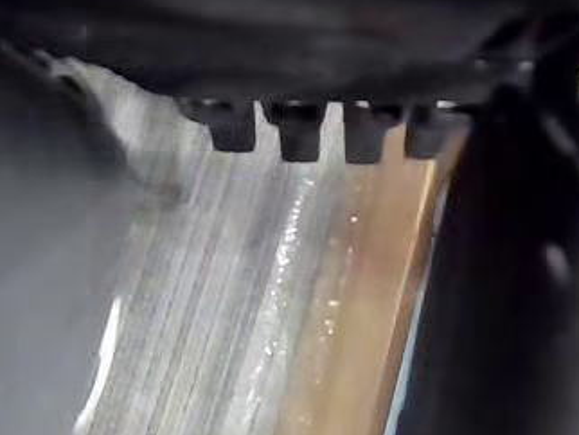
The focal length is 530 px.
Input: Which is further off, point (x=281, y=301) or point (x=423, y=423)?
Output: point (x=281, y=301)
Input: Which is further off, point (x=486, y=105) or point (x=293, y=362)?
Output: point (x=293, y=362)
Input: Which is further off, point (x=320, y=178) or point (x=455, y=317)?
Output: point (x=320, y=178)
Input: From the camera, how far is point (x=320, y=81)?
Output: 7.3 centimetres
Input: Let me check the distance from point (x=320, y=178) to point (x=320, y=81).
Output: 68.1 centimetres
